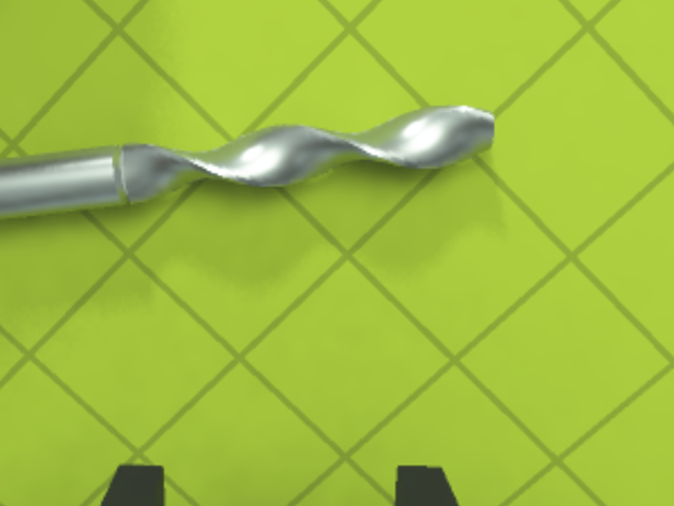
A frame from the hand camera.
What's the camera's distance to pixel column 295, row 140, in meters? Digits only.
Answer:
0.163
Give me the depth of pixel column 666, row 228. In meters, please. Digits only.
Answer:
0.176
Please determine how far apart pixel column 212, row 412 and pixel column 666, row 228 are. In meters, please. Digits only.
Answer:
0.092
